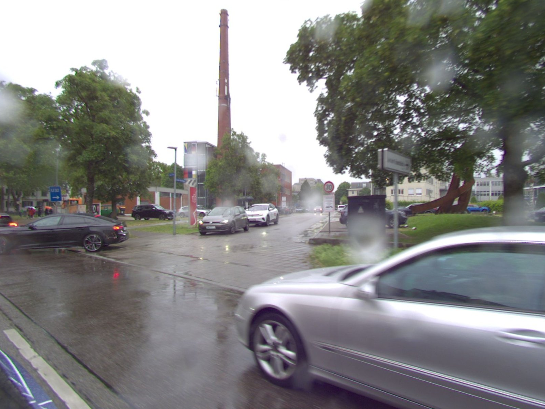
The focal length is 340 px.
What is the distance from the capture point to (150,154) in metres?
18.3

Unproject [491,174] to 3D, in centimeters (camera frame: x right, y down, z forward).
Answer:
(1068, -143, 1613)

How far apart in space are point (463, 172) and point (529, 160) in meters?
4.94

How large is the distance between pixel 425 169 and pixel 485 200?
1821 inches

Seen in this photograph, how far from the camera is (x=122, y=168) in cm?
1747

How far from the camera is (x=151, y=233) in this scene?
20795 millimetres

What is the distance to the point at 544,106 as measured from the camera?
5709 millimetres

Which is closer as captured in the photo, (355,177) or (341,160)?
(341,160)

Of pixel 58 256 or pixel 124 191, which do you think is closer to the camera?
pixel 58 256

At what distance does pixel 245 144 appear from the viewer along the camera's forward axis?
34075 mm

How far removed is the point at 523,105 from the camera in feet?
18.5

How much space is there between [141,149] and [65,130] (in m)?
3.48

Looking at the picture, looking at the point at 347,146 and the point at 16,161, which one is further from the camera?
the point at 16,161

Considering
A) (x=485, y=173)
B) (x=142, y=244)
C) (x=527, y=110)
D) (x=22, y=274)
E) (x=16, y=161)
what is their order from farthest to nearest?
(x=16, y=161) → (x=485, y=173) → (x=142, y=244) → (x=22, y=274) → (x=527, y=110)

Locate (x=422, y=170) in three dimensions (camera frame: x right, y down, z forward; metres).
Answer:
(6.31, -1.39, 14.00)

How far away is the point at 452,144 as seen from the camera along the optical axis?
45.0ft

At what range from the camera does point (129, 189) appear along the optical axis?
35149 millimetres

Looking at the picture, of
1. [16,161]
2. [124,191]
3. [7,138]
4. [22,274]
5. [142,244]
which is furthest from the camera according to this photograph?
[7,138]

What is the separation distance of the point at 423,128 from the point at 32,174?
142ft

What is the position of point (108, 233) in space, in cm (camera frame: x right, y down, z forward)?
(-604, 106, 1287)

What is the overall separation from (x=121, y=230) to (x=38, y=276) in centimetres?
509

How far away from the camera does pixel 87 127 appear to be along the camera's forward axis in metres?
16.8

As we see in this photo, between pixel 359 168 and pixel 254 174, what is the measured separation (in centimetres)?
2247
